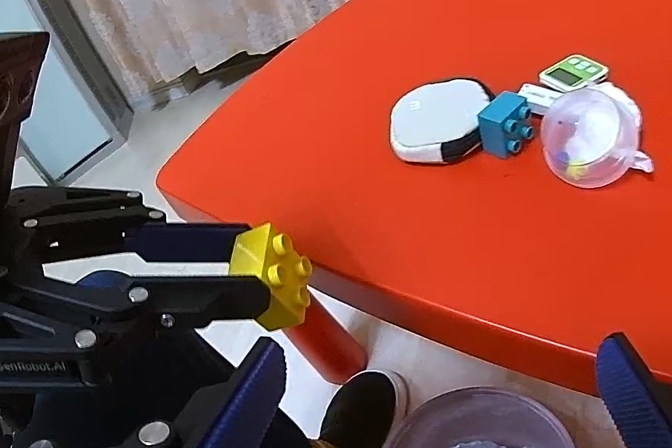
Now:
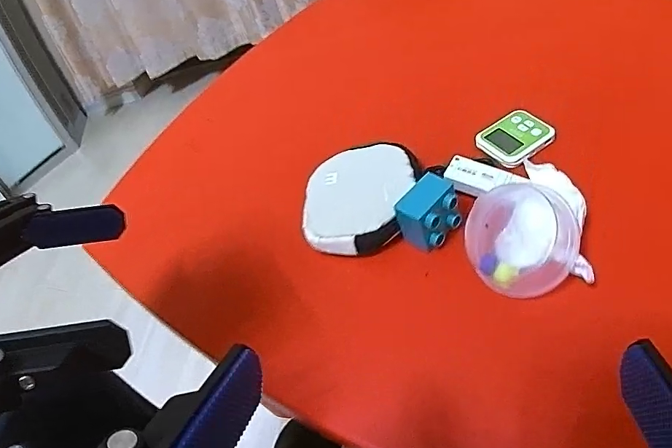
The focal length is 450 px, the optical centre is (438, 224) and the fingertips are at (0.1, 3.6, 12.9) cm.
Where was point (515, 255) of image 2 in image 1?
[585, 151]
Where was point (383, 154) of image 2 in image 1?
[460, 85]
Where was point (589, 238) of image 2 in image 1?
[645, 146]
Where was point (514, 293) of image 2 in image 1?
[584, 184]
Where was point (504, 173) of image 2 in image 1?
[569, 93]
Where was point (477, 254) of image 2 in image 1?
[552, 151]
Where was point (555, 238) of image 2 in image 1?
[618, 138]
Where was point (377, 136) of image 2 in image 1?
[453, 74]
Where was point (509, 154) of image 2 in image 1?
[570, 85]
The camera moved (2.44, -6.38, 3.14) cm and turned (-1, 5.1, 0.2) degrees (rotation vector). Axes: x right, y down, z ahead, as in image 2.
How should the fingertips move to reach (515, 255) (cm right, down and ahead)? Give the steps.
Same point in image 1: (585, 151)
Lens distortion: small
Without the rotation = (585, 151) rotated by (1, -5.1, -0.2) degrees = (542, 144)
Shift in y = 144 - 255 = -111 px
Pixels from centre = 144 - 224 = -80 px
Depth = (focal length * move down - pixels from centre * move ahead) / shift = (450 * (-6.38) - (-80) * 3.14) / (-111) = (-2871 - (-251.2)) / (-111) = -2619.8 / (-111) = 23.6 cm
Right of the camera = (x - centre x) * depth / focal length = (515 - 438) * 23.6 / 450 = 4.0 cm
Down from the camera = (y - centre y) * depth / focal length = (255 - 224) * 23.6 / 450 = 1.6 cm
From the fingertips = (right, down, depth) - fingertips = (4.0, 1.6, 23.6) - (0.1, 3.6, 12.9) = (3.9, -2.0, 10.7) cm
Would closing now pinch that exact spot? no
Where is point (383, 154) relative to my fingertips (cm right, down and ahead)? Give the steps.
Same point in image 1: (460, 85)
Lens distortion: small
Without the rotation = (460, 85) rotated by (1, -5.1, -0.2) degrees = (419, 76)
Shift in y = 76 - 154 = -78 px
Pixels from centre = 76 - 224 = -148 px
Depth = (focal length * move down - pixels from centre * move ahead) / shift = (450 * (-6.38) - (-148) * 3.14) / (-78) = (-2871 - (-464.72)) / (-78) = -2406.28 / (-78) = 30.8 cm
Right of the camera = (x - centre x) * depth / focal length = (383 - 438) * 30.8 / 450 = -3.8 cm
Down from the camera = (y - centre y) * depth / focal length = (154 - 224) * 30.8 / 450 = -4.8 cm
From the fingertips = (right, down, depth) - fingertips = (-3.8, -4.8, 30.8) - (0.1, 3.6, 12.9) = (-3.9, -8.4, 17.9) cm
Would closing now pinch that exact spot? no
